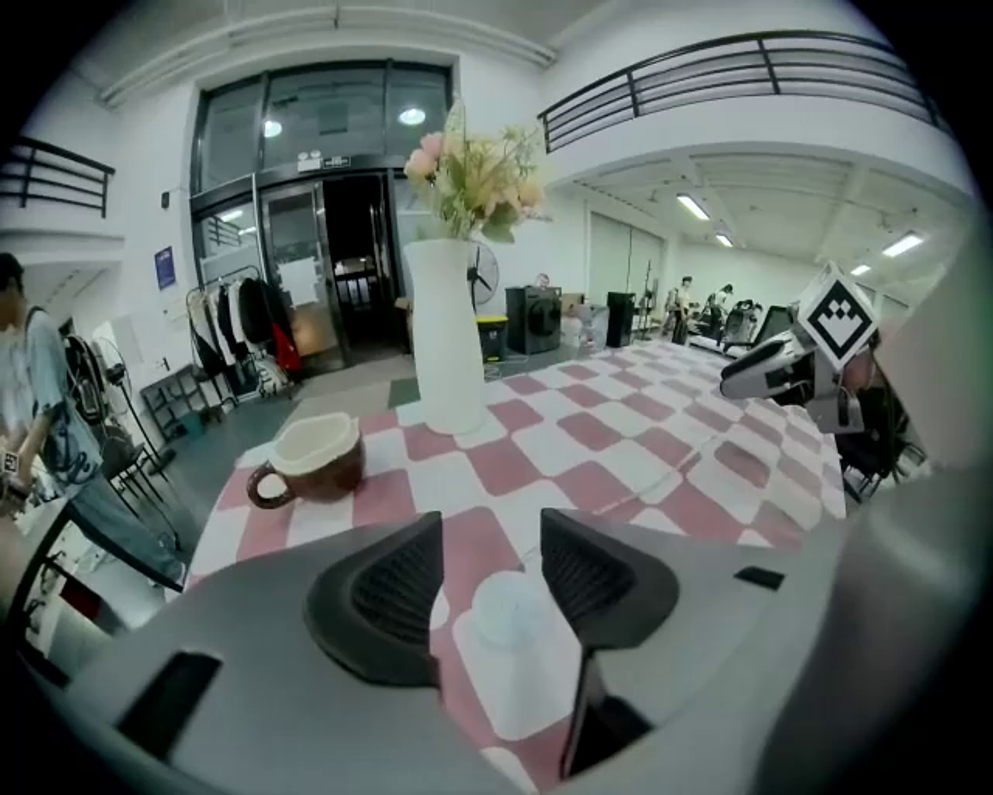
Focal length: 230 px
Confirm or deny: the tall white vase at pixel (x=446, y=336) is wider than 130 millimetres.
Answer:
No
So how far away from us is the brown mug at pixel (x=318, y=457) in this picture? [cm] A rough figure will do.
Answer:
Around 19 centimetres.
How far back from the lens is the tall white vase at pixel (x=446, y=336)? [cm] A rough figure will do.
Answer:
Around 26 centimetres.
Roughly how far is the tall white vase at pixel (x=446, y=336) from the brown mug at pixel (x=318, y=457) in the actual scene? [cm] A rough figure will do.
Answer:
It's about 18 centimetres.
